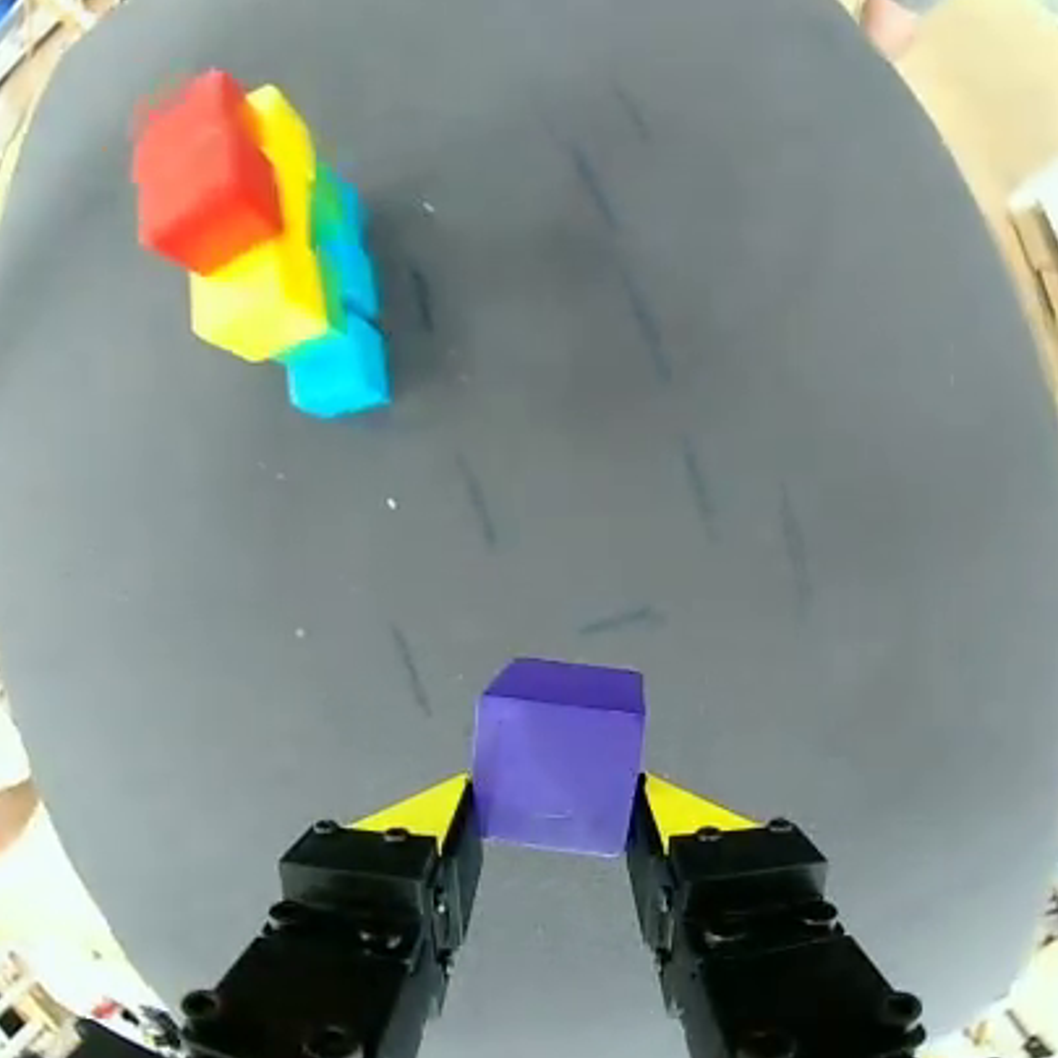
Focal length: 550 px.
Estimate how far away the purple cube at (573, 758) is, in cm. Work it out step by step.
Physical span ≈ 2.9 cm
Endpoints: (474, 747), (640, 767)
Span in the image = √((640 - 474)² + (767 - 747)²) = 167 px
Depth = focal length · physical span / span in the image = 550 · 2.9 / 167 = 9.6 cm
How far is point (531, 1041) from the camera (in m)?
0.24
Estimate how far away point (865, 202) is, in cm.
19.1
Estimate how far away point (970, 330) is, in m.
0.20
